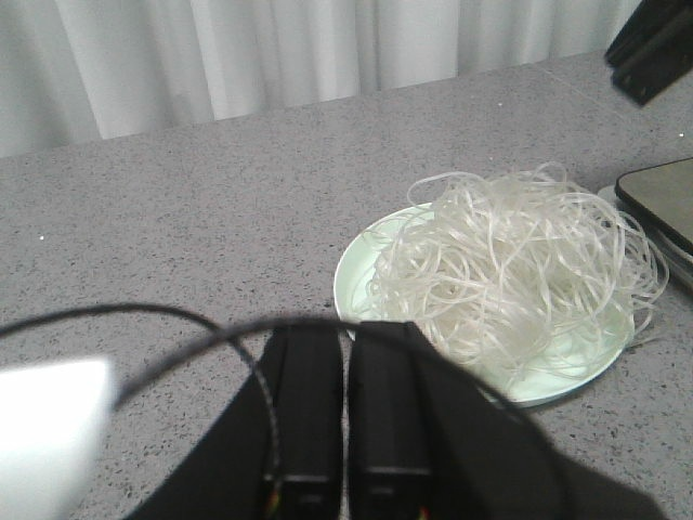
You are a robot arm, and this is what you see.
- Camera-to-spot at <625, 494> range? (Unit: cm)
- 6.2 cm.
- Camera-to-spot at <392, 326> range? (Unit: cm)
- 11.2 cm.
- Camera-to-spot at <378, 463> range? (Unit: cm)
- 7.5 cm.
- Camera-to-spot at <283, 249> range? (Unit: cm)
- 41.5 cm.
